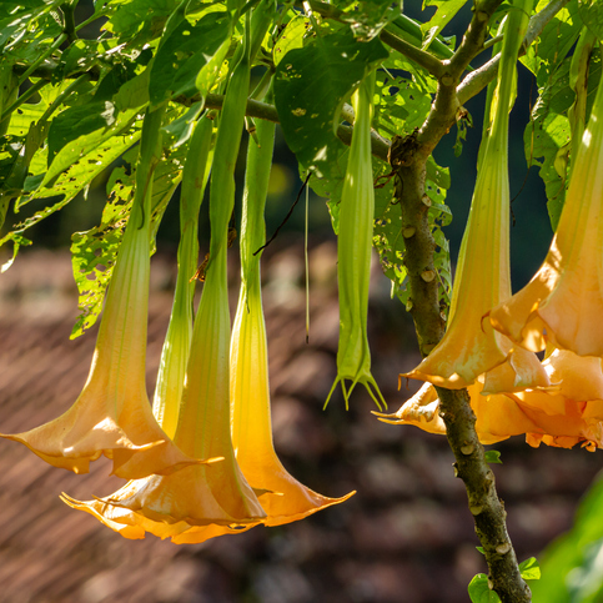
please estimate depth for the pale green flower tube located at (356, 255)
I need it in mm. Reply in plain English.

The pale green flower tube located at (356, 255) sits 521 mm from the camera.

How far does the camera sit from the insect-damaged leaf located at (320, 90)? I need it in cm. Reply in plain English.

The camera is separated from the insect-damaged leaf located at (320, 90) by 51.0 cm.

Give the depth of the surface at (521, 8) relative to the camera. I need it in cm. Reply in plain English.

The surface at (521, 8) appears at a camera distance of 55.1 cm.

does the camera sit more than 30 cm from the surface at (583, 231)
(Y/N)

Y

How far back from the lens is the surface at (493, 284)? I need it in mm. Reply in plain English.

The distance from the camera to the surface at (493, 284) is 532 mm.

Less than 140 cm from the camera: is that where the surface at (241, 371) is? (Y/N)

Y

